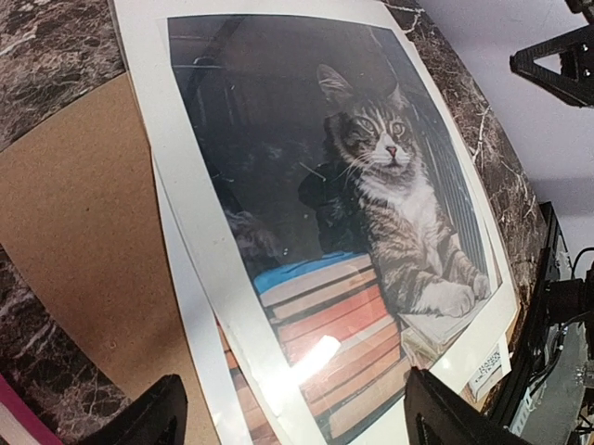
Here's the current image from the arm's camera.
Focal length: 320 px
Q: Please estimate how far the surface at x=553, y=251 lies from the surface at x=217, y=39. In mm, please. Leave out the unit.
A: 551
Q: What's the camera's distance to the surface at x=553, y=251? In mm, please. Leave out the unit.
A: 395
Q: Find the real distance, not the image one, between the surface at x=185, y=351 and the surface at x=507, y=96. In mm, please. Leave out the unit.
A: 530
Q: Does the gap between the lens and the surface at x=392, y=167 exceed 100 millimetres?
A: yep
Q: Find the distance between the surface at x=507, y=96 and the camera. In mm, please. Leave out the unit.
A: 388
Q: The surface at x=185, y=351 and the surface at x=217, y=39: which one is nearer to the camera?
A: surface at x=185, y=351
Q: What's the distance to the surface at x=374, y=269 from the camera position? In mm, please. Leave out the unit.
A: 209
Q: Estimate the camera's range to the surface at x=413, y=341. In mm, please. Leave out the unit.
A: 215
